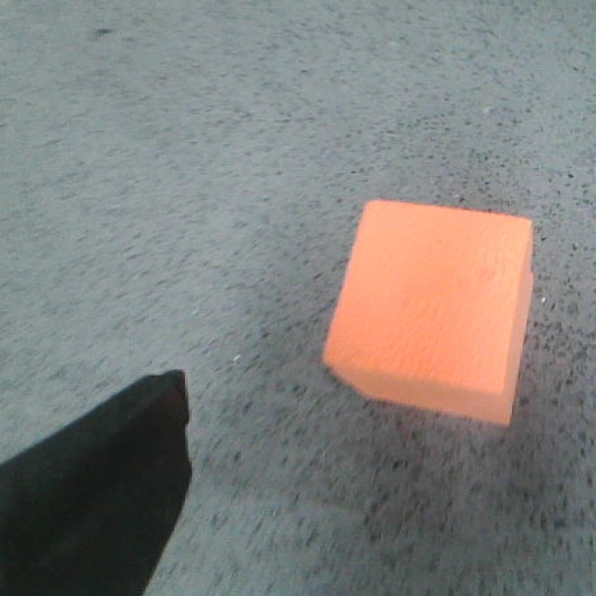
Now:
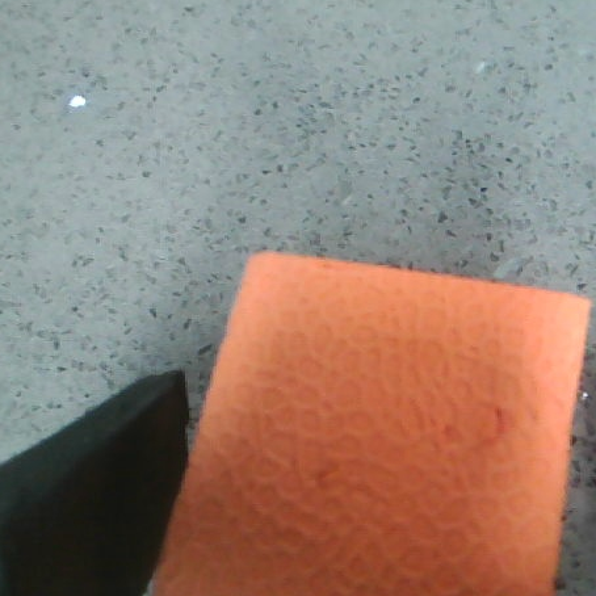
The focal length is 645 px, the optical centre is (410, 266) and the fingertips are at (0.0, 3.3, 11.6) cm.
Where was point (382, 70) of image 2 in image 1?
[426, 111]
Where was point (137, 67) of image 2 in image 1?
[271, 107]
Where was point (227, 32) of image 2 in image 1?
[328, 86]
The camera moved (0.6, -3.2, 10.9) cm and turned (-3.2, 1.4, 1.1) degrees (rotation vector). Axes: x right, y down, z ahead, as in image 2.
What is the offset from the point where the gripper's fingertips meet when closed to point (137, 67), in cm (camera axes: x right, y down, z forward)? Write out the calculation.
Same point in image 1: (271, 107)
Lens distortion: small
Without the rotation = (271, 107) rotated by (3.2, -1.4, -1.1) degrees = (249, 70)
Disparity in x = 249 - 137 = 112 px
Pixels from centre = 249 - 410 = -161 px
Depth = (focal length · move right - pixels from centre · move ahead) / disparity = (645 · 0.6 - (-161) · 10.9) / 112 = (387 - (-1754.9)) / 112 = 2141.9 / 112 = 19.1 cm
Right of the camera = (x - centre x) · depth / focal length = (137 - 410) · 19.1 / 645 = -8.1 cm
Down from the camera = (y - centre y) · depth / focal length = (67 - 266) · 19.1 / 645 = -5.9 cm
From the fingertips = (right, down, depth) - fingertips = (-8.1, -5.9, 19.1) - (0.0, 3.3, 11.6) = (-8.1, -9.2, 7.5) cm
Between the fingers? no
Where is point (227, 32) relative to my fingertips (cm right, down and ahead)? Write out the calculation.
Same point in image 1: (328, 86)
Lens distortion: small
Without the rotation = (328, 86) rotated by (3.2, -1.4, -1.1) degrees = (306, 48)
Disparity in x = 306 - 227 = 79 px
Pixels from centre = 306 - 410 = -104 px
Depth = (focal length · move right - pixels from centre · move ahead) / disparity = (645 · 0.6 - (-104) · 10.9) / 79 = (387 - (-1133.6)) / 79 = 1520.6 / 79 = 19.2 cm
Right of the camera = (x - centre x) · depth / focal length = (227 - 410) · 19.2 / 645 = -5.4 cm
Down from the camera = (y - centre y) · depth / focal length = (32 - 266) · 19.2 / 645 = -7.0 cm
From the fingertips = (right, down, depth) - fingertips = (-5.4, -7.0, 19.2) - (0.0, 3.3, 11.6) = (-5.4, -10.3, 7.6) cm
Between the fingers? no
